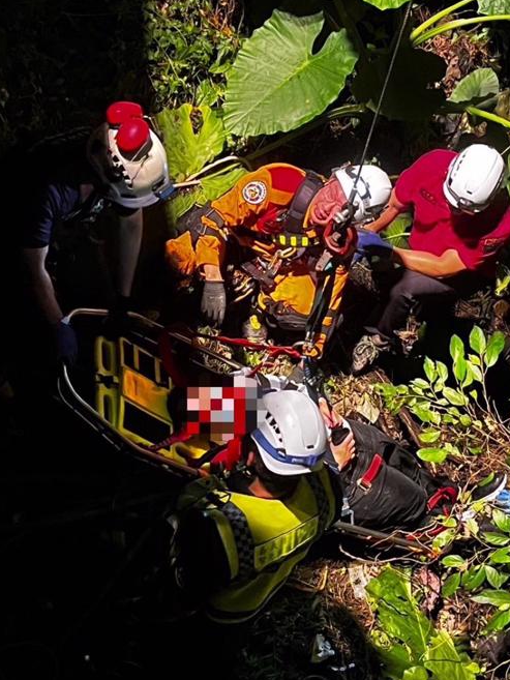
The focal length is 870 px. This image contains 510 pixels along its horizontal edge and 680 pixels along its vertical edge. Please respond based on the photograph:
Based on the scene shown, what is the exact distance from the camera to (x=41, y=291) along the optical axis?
241 centimetres

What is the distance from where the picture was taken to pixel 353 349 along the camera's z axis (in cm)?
368

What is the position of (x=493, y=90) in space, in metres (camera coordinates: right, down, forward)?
(1.05, -1.10, 3.81)

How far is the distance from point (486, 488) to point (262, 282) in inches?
43.7

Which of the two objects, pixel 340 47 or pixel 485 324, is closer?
pixel 340 47

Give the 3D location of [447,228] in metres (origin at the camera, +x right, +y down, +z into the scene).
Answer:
(0.71, -0.41, 3.21)

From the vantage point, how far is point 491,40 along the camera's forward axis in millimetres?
4404

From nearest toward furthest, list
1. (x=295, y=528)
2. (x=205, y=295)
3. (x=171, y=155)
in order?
1. (x=295, y=528)
2. (x=205, y=295)
3. (x=171, y=155)

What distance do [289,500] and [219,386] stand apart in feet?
1.26

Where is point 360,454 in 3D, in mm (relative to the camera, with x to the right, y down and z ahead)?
(368, 401, 3050)

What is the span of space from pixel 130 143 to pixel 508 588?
195 cm

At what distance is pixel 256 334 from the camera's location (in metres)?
3.46

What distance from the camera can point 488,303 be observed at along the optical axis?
404 centimetres

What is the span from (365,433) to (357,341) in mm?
629

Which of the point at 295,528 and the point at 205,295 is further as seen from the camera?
the point at 205,295

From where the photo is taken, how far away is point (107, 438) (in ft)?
8.00

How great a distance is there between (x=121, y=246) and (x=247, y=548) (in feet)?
3.43

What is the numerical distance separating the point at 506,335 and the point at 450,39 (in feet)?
4.96

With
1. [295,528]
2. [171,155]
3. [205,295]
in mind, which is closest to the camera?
[295,528]

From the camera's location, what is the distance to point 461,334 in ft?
13.0

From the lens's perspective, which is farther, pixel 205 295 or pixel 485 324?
pixel 485 324

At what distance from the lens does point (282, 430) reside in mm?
2194

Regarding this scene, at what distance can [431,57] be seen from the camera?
3.28 metres
